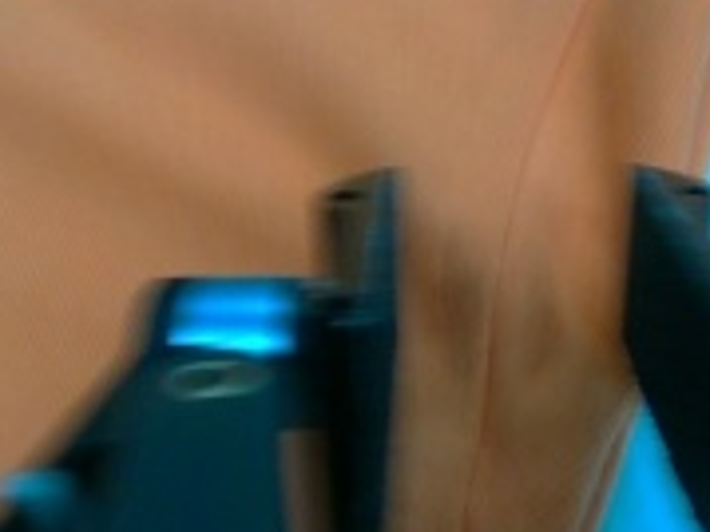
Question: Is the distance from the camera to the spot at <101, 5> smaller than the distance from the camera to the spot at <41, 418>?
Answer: nope

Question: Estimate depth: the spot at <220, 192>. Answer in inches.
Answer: 5.1 inches

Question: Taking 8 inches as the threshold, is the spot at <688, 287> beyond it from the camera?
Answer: nope

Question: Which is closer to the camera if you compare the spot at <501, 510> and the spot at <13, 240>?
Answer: the spot at <501, 510>

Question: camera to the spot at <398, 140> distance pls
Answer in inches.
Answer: 5.1 inches

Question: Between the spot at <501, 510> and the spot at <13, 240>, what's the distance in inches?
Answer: 3.2 inches

